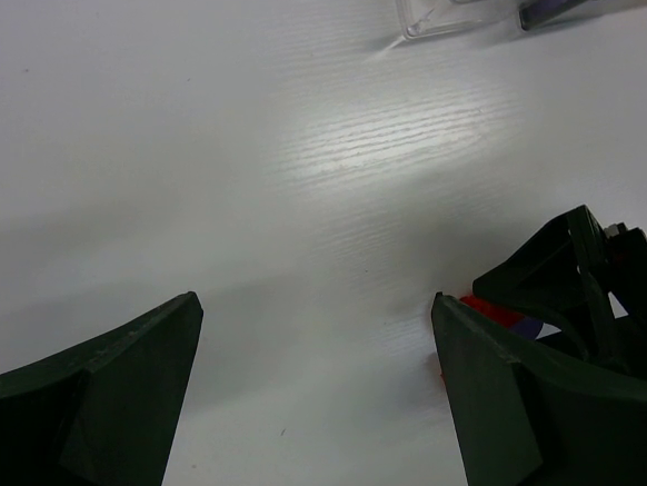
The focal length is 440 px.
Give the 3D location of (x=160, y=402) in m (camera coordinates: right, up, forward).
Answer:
(-0.044, -0.043, 0.118)

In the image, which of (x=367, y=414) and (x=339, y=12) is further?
(x=367, y=414)

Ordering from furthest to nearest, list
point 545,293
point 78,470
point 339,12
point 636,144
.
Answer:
point 636,144 → point 339,12 → point 545,293 → point 78,470

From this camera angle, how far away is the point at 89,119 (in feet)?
0.821

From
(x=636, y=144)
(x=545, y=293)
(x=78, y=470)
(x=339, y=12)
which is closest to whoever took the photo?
(x=78, y=470)

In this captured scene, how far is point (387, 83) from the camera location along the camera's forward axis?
0.282m

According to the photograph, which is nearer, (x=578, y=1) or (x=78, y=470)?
(x=78, y=470)

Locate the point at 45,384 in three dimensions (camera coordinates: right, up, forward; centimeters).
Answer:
(-4.9, -2.5, 7.6)

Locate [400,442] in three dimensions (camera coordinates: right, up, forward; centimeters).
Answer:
(5.6, -14.5, 31.2)

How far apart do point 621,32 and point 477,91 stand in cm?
12.6

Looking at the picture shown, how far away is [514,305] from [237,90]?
20.5cm

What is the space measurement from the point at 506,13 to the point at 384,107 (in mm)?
106

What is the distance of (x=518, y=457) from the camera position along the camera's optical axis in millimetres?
81

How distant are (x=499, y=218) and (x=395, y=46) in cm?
13.8

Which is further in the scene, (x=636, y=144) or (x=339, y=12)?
(x=636, y=144)

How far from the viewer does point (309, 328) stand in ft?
0.948

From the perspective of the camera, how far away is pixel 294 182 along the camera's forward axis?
0.277 meters

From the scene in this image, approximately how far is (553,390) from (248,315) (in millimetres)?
229

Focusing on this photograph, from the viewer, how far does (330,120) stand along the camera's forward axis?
278mm

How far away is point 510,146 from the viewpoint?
0.305 meters

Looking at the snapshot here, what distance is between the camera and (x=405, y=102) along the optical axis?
286 millimetres

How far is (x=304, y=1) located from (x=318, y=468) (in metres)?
0.307

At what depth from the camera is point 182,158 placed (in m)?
0.262
